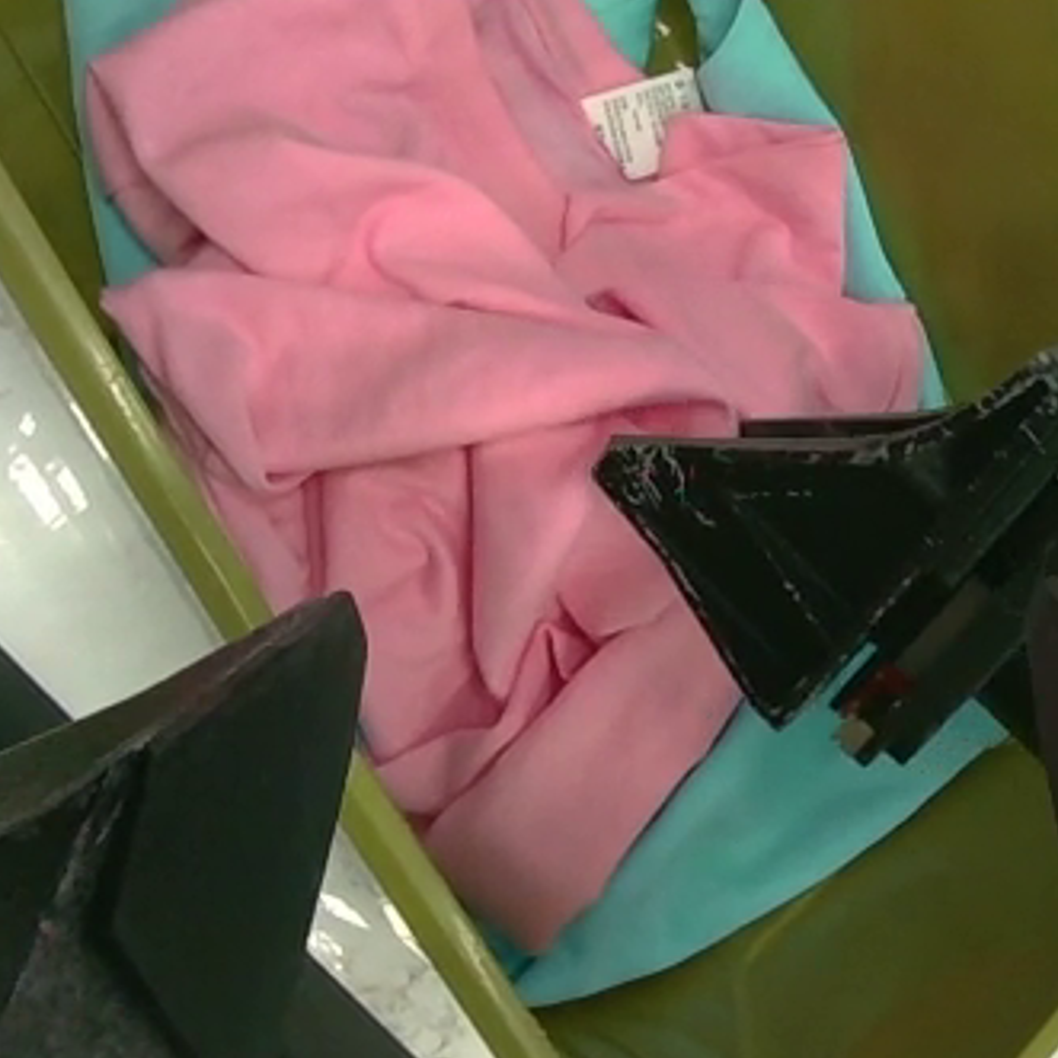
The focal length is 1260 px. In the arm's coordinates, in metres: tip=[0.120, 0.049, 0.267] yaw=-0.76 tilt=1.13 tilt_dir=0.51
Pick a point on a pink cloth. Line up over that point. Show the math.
Pink cloth: at (420, 302)
Where the gripper would land: (226, 657)
Gap right in the image ≈ 0.026 m
Gap up in the image ≈ 0.091 m
Image right, in the arm's axes = (cos(yaw), sin(yaw)) = (cos(-0.76), sin(-0.76)) = (0.725, -0.689)
Image up, in the arm's axes = (-sin(yaw), cos(yaw)) = (0.689, 0.725)
Move = gap right × image right + gap up × image up = 0.026 × (0.725, -0.689) + 0.091 × (0.689, 0.725) = (0.082, 0.048) m
Goal = tip + move = (0.120, 0.049) + (0.082, 0.048) = (0.202, 0.097) m
Length of the move = √(0.082² + 0.048²) = 0.095 m
Lined up to begin with (within 0.02 m)? 0.095 ≥ 0.02, so no
